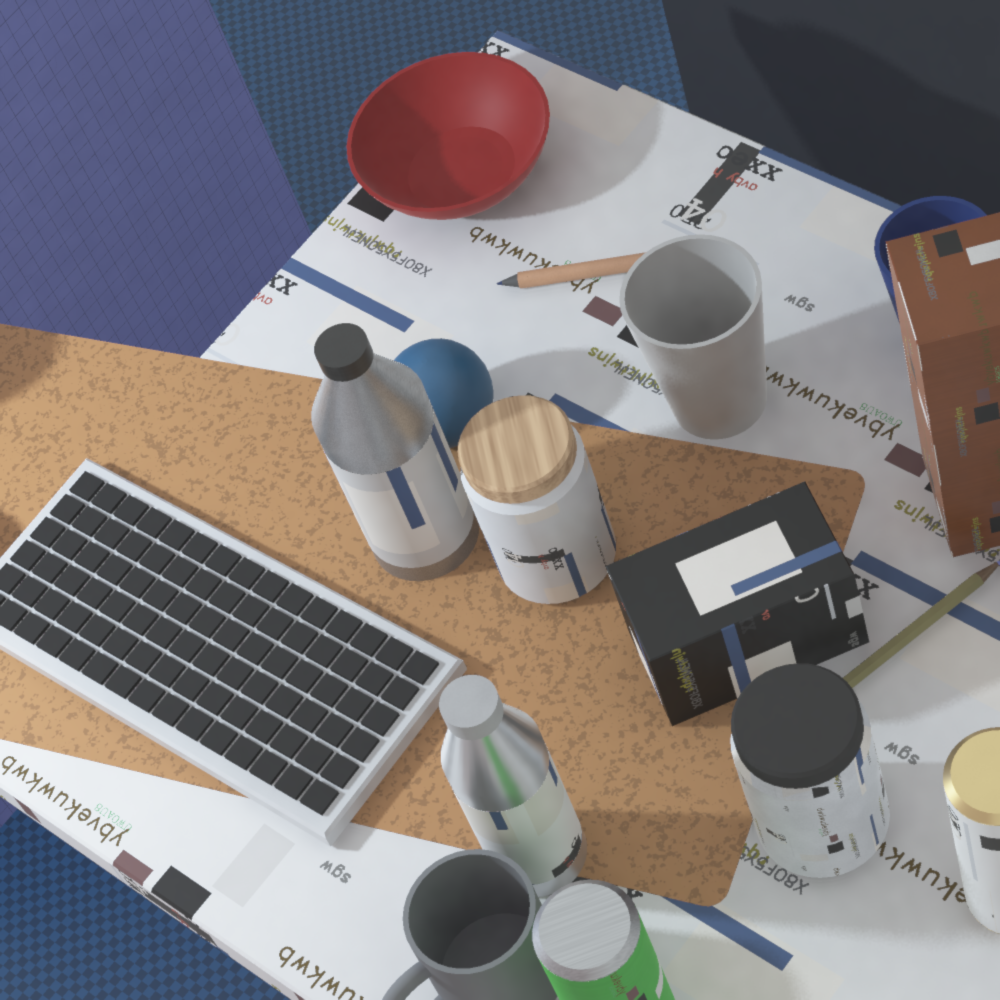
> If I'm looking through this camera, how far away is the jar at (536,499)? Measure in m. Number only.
1.50
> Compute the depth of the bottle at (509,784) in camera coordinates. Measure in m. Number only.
1.38
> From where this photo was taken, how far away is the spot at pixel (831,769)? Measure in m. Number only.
1.36
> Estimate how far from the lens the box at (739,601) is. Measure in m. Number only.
1.47
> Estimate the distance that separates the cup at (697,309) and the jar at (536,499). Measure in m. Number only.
0.19
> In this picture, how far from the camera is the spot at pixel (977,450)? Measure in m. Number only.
1.46
